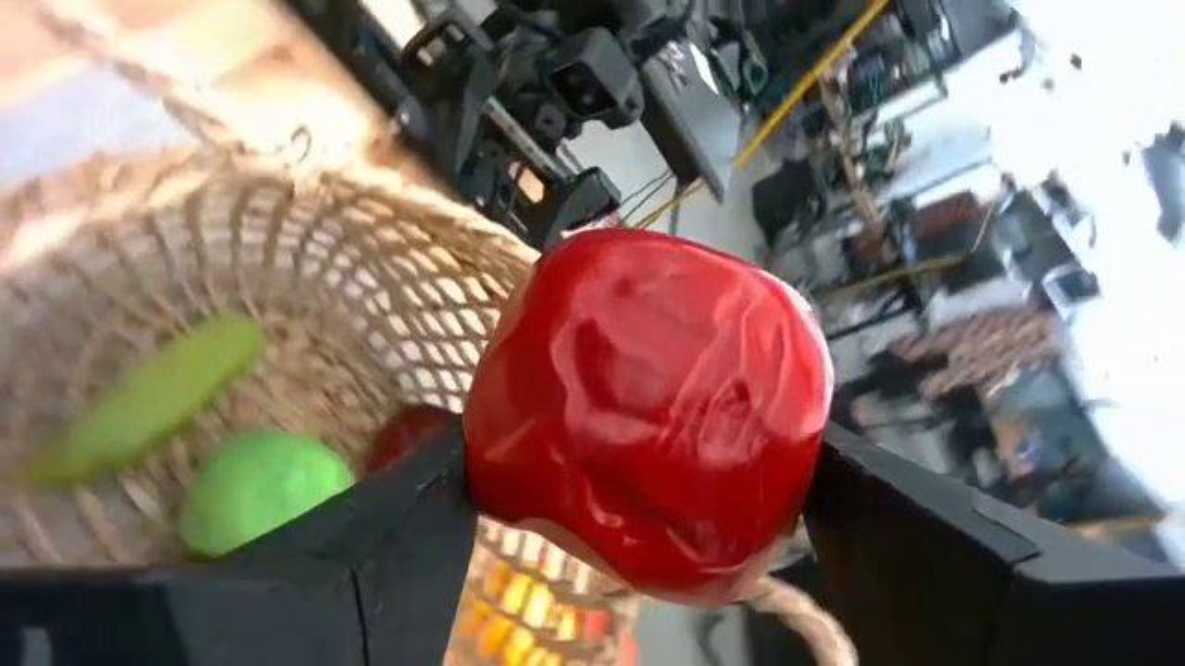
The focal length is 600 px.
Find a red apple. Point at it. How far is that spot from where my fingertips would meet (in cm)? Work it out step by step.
Where the fingertips would meet: at (648, 440), depth ≈ 10.9 cm
Red apple: at (645, 417), depth ≈ 8.3 cm
Ahead = object depth - fingertip depth = 8.3 - 10.9 = -2.6 cm
Right of the fingertips ≈ -0.3 cm
Down from the fingertips ≈ -0.8 cm
Total distance = sqrt(ahead^2 + right^2 + down^2) = sqrt((-2.6)^2 + (-0.3)^2 + (-0.8)^2) = 2.7 cm
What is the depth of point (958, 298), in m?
4.05
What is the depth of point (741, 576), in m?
0.09
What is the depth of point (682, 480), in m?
0.08
